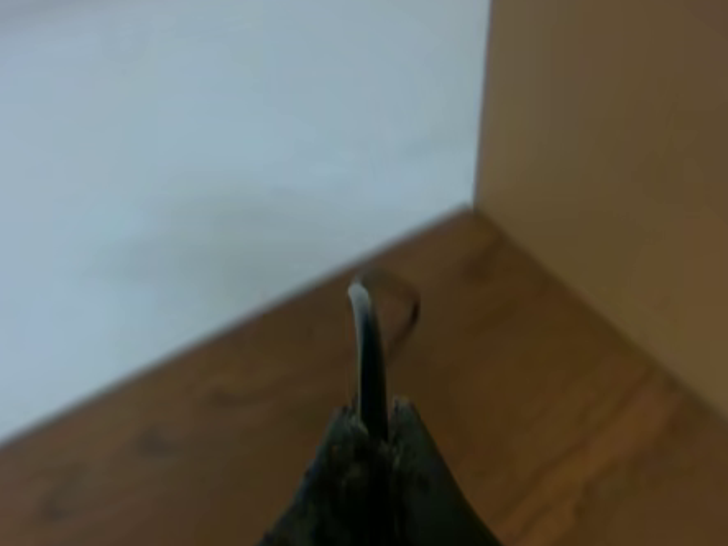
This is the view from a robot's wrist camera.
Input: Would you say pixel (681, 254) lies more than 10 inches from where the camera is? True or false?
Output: true
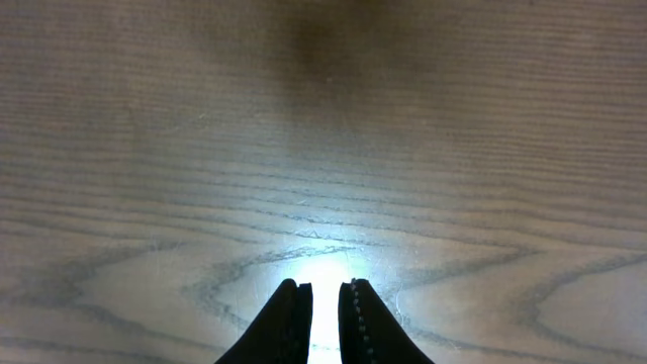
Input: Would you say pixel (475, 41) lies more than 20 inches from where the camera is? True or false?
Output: false
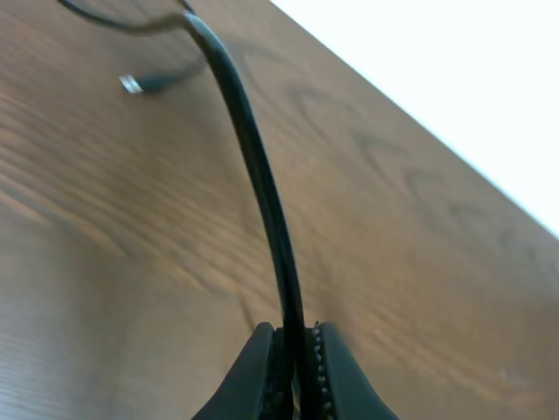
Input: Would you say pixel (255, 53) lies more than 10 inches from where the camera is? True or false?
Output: true
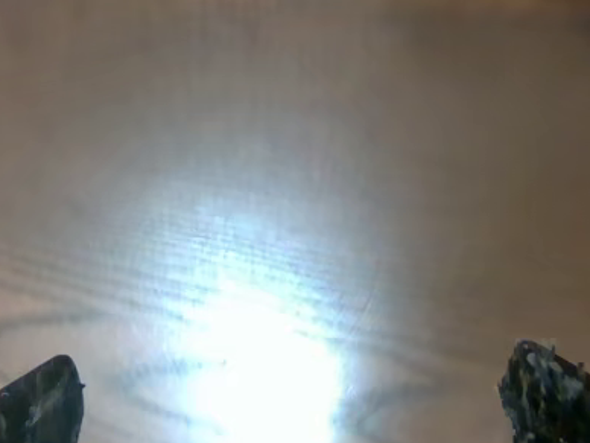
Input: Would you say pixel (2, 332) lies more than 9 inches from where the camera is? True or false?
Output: true
